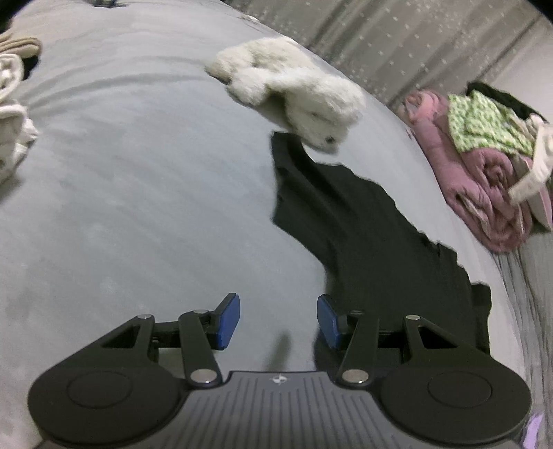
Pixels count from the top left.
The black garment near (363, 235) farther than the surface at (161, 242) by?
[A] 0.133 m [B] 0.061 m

[A] 0.133 m

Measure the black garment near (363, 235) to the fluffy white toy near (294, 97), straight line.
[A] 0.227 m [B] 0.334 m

[A] 0.227 m

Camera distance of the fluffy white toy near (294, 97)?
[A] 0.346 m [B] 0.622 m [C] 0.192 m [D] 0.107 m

[A] 0.346 m

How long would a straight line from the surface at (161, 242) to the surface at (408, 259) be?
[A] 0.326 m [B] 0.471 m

[A] 0.326 m

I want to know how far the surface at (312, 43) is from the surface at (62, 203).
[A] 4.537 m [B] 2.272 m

[B] 2.272 m

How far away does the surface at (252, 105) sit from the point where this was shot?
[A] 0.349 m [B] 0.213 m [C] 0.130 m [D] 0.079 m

[A] 0.349 m

